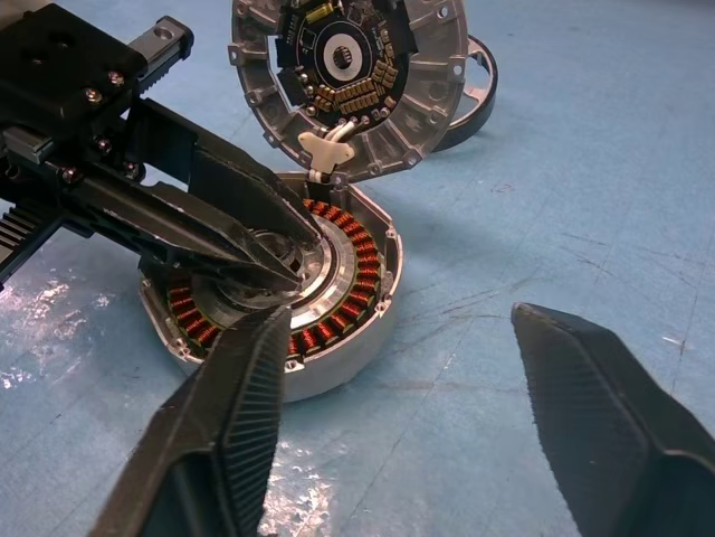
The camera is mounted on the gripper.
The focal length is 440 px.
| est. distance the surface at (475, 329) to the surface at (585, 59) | 0.25 m |
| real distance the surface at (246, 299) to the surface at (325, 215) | 0.05 m |
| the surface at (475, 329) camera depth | 0.18 m |
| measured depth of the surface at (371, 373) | 0.17 m |
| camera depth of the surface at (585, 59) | 0.32 m |
